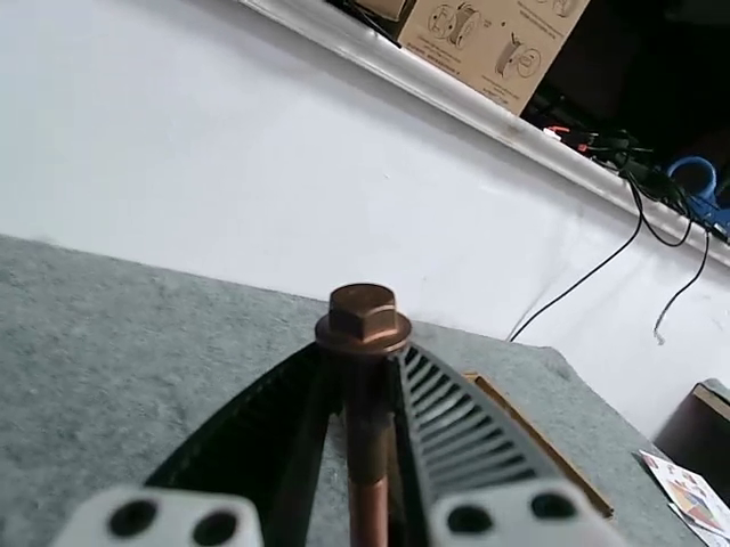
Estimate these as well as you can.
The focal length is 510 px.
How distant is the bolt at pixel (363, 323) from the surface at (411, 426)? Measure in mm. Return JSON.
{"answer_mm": 28}

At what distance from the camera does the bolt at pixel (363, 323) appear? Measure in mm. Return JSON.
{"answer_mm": 115}

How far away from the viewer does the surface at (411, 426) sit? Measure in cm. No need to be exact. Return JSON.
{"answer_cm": 10}

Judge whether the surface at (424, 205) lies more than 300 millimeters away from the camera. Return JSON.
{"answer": true}

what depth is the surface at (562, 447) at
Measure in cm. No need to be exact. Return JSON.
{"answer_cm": 50}

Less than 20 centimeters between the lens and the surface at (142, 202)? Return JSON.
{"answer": false}

